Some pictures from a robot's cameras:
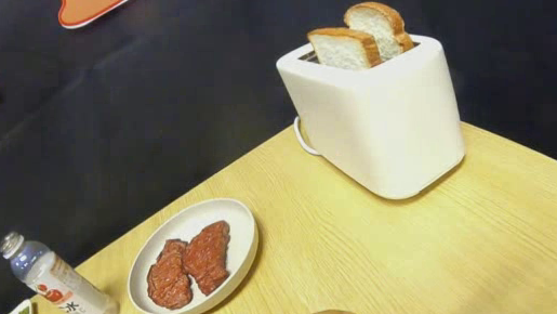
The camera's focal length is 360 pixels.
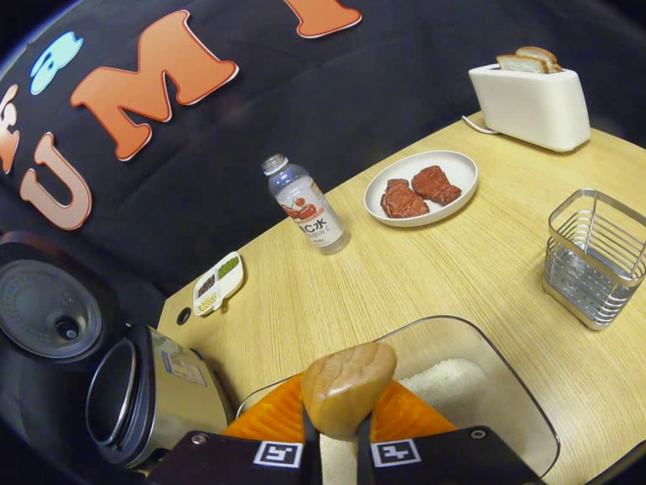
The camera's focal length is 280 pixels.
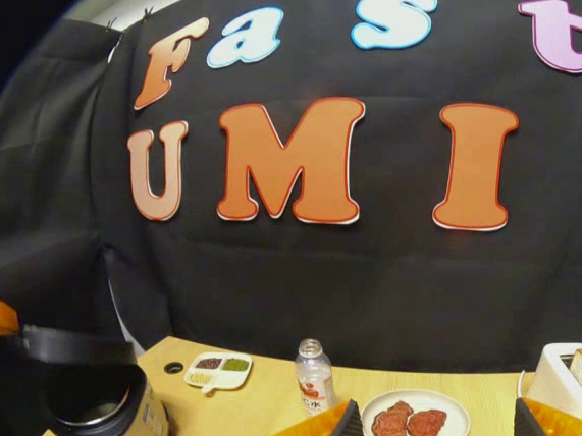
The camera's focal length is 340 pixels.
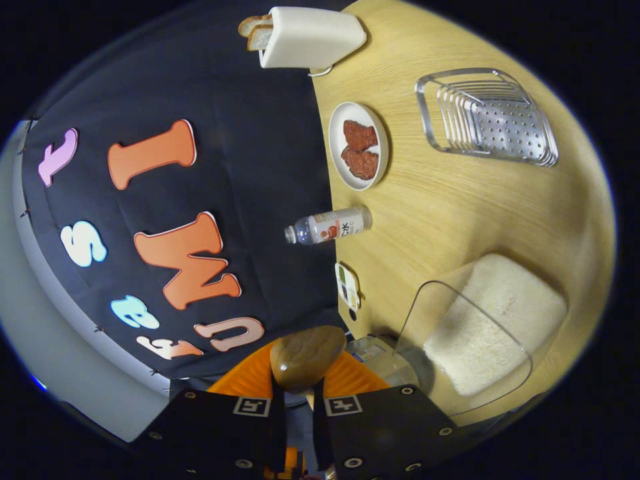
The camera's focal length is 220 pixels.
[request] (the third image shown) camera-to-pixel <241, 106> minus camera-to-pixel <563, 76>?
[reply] 28.2 centimeters
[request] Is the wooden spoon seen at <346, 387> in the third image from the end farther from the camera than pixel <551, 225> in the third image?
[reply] no
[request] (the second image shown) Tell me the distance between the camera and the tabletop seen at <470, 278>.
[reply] 28.1 centimeters
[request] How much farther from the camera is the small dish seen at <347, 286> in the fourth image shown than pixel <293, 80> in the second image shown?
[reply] 21.4 centimeters
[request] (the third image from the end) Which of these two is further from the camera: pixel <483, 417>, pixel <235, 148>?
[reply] pixel <235, 148>
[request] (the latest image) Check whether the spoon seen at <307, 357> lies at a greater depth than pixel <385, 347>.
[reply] no
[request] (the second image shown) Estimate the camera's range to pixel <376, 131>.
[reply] 58.9 centimeters
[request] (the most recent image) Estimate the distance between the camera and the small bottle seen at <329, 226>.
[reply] 42.5 centimeters
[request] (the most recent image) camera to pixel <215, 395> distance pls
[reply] 5.8 centimeters
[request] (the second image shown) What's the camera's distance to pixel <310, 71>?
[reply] 47.6 centimeters
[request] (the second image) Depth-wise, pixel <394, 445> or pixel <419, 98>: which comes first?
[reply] pixel <394, 445>
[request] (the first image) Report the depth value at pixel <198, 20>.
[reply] 52.7 centimeters
